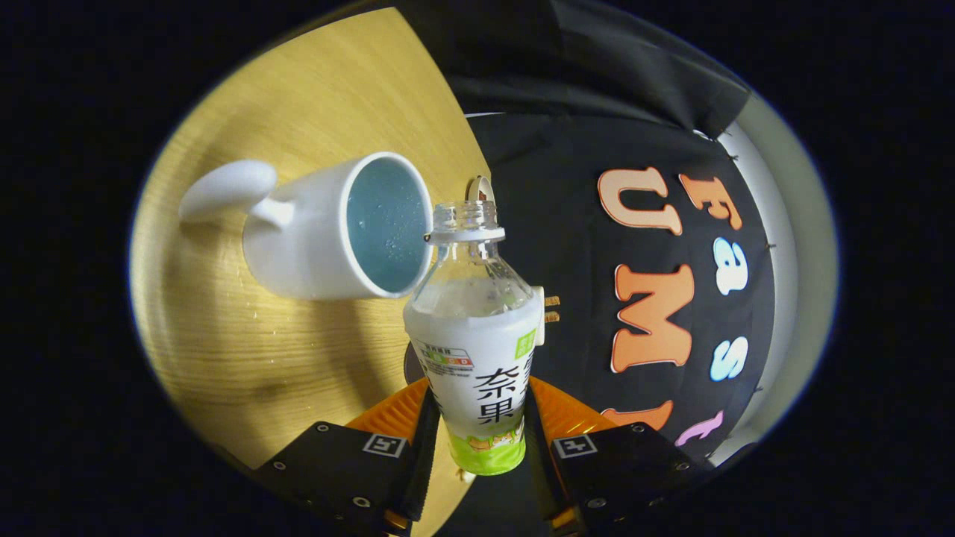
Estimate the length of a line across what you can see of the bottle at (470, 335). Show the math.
Actual span ~ 5.1 cm
Edge pixels: (405, 327), (534, 344)
Span in the image = sqrt((534 - 405)**2 + (344 - 327)**2) = 130 px
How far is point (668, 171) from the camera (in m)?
0.657
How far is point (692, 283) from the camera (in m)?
0.568
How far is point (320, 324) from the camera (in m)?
0.183
